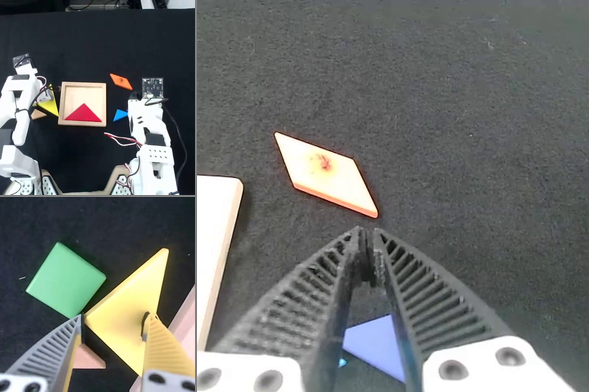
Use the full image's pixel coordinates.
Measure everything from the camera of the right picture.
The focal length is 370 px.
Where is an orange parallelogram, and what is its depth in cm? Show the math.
Pixel: (325, 173)
Edge pixels: (318, 196), (334, 153)
Apparent span = √((334 - 318)² + (196 - 153)²) = 46 px
True span ≈ 2.6 cm
Depth = focal length · true span / apparent span = 370 · 2.6 / 46 = 20.9 cm
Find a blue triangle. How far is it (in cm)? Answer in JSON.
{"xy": [374, 343], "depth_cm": 16.1}
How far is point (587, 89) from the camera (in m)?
0.258
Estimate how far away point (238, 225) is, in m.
0.191
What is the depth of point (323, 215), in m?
0.197
